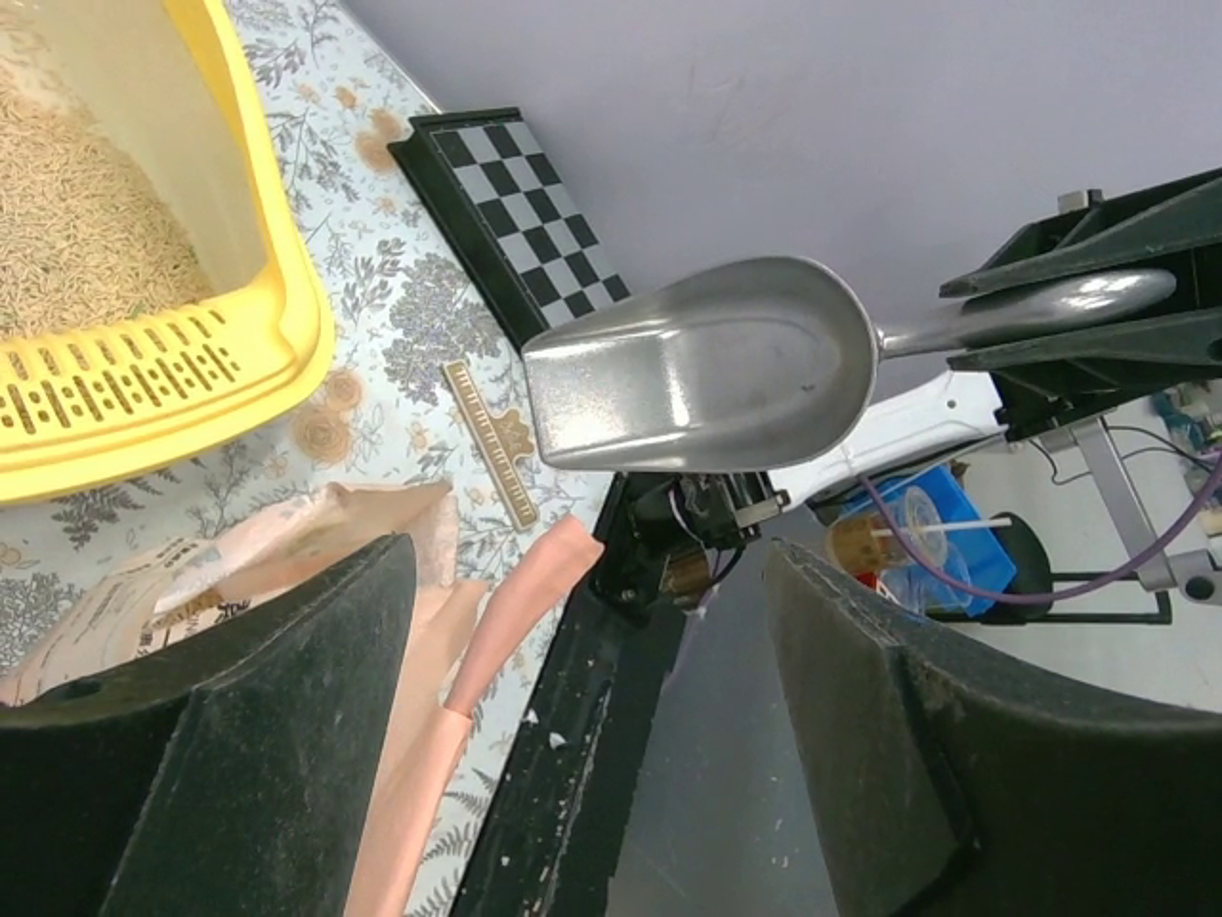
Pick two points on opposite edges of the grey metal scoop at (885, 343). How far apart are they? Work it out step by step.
Real size ≈ 22.7 cm
Edges: (531, 402), (1169, 296)
Apparent size = √((1169 − 531)² + (402 − 296)²) = 647 px
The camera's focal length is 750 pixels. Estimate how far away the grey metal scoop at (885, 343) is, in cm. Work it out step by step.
Distance from the camera = focal length × real size ÷ apparent size = 750 × 22.7 ÷ 647 = 26.3 cm
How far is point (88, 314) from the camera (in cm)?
41.9
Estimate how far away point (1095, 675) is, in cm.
205.5
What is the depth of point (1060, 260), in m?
0.244
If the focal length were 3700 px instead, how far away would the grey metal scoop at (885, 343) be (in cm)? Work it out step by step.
Distance from the camera = focal length × real size ÷ apparent size = 3700 × 22.7 ÷ 647 = 129.8 cm
